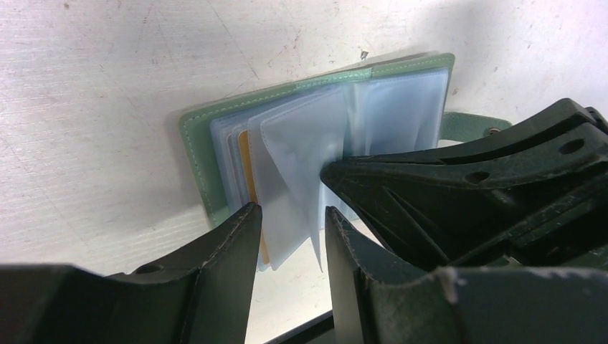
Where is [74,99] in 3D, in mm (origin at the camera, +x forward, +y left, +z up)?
(110, 81, 27)

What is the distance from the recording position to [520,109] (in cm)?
28.1

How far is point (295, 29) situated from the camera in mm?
139

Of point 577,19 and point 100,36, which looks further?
point 577,19

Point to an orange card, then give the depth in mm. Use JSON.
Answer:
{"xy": [249, 174], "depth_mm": 148}

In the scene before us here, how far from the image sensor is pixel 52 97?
0.348 ft

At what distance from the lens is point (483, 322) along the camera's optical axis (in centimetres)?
2.9

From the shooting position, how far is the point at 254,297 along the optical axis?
0.712 feet

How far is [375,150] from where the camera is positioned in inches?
7.51

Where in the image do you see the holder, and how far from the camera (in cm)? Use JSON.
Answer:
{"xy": [197, 154], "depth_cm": 14.3}

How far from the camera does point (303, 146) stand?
0.159 meters

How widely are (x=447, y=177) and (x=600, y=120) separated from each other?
0.065m

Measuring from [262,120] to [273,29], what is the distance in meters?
0.039

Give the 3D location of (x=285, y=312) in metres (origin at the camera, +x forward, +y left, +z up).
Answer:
(0.246, 0.013, -0.108)

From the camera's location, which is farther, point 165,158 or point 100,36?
point 165,158

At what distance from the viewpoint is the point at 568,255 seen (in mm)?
120

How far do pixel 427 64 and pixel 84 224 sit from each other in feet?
0.655

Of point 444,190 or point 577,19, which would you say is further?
point 577,19

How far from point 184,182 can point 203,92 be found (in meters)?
0.044
